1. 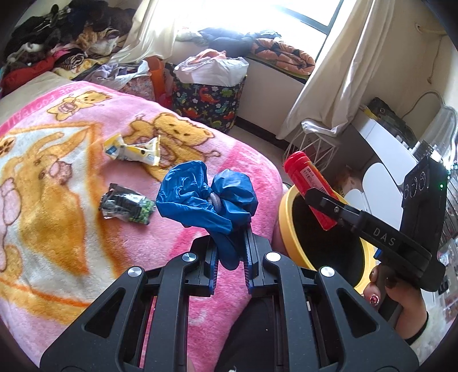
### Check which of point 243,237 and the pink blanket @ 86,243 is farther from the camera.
the pink blanket @ 86,243

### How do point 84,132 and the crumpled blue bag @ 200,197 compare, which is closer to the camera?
the crumpled blue bag @ 200,197

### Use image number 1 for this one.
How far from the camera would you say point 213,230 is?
8.9 centimeters

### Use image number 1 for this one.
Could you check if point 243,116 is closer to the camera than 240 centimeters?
yes

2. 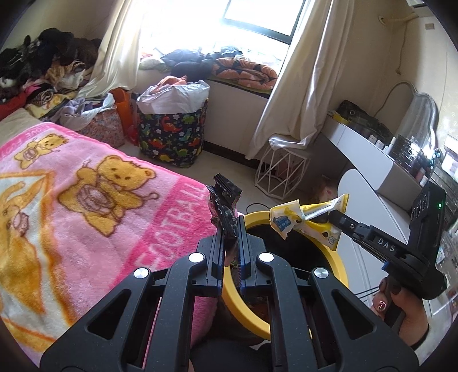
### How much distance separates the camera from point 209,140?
156.7 centimeters

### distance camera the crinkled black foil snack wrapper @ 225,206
11.9 centimeters

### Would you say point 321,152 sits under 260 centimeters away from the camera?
yes

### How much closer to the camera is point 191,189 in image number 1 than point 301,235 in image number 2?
27.2 centimeters

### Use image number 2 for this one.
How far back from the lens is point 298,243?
37.2 centimeters

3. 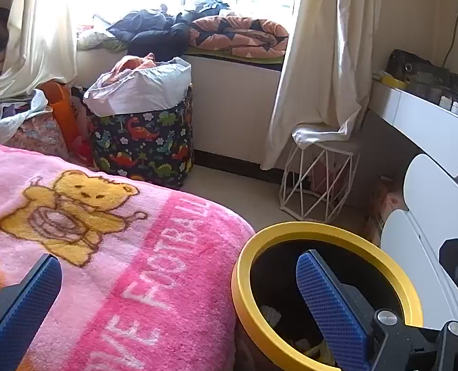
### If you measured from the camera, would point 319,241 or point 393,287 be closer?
point 393,287

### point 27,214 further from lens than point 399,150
no

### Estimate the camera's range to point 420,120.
78.3 centimeters

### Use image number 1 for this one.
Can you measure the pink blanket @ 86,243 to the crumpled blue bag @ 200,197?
18.1 centimeters

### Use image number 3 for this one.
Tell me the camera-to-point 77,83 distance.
160.1 centimeters

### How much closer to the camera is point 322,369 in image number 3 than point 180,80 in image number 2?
83.4 centimeters

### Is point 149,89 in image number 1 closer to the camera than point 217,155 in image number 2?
yes

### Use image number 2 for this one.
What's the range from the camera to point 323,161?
137.6 centimeters

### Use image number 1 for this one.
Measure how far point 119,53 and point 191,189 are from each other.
173.0 centimeters

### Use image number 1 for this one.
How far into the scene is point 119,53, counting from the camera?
101.2 centimeters

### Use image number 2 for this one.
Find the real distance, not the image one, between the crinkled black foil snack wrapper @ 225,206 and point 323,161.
152.1 centimeters

